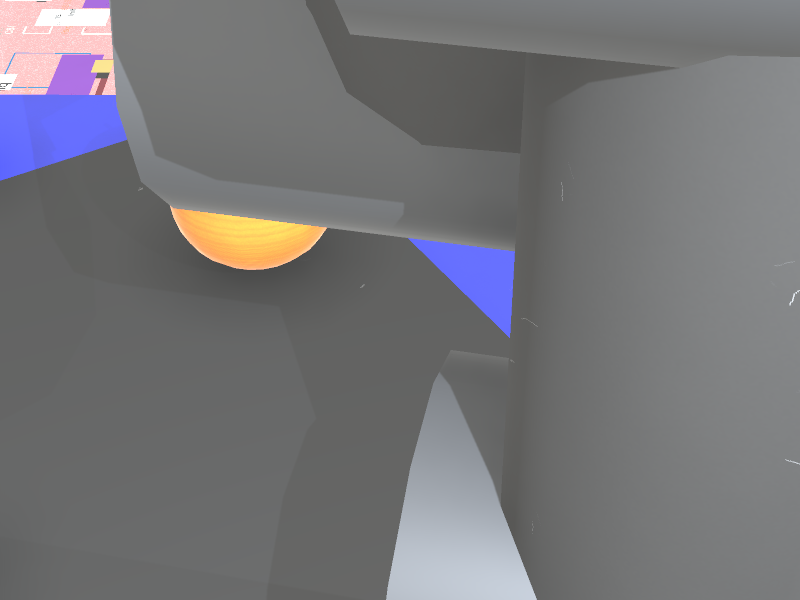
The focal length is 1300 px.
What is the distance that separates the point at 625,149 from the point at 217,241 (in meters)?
0.449

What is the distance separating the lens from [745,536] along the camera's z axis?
202mm

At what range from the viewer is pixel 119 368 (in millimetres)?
586

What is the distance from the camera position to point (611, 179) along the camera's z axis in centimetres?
17.1

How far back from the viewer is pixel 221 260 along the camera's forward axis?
61.4cm

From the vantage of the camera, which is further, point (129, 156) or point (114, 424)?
point (129, 156)

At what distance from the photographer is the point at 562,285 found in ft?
0.629

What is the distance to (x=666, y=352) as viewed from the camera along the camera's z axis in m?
0.181

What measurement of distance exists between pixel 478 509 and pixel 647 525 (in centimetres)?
5.4

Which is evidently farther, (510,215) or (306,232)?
(306,232)

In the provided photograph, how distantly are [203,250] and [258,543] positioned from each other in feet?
0.528

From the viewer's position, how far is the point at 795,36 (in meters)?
0.138

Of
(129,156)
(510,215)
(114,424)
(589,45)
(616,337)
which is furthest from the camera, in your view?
(129,156)

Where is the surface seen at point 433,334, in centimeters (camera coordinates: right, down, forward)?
(1.6, 1.6, 60.2)

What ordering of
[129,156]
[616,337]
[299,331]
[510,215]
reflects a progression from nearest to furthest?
[616,337] → [510,215] → [299,331] → [129,156]

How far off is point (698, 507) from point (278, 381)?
1.282 ft

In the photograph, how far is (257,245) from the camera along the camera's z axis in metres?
0.599

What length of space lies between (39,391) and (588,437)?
0.415 m

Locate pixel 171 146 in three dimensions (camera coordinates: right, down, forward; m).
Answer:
(-0.050, -0.034, 0.286)

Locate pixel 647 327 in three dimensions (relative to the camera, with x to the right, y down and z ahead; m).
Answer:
(0.035, 0.004, 0.181)

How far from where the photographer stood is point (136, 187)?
691mm

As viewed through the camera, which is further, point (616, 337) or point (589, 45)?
point (616, 337)
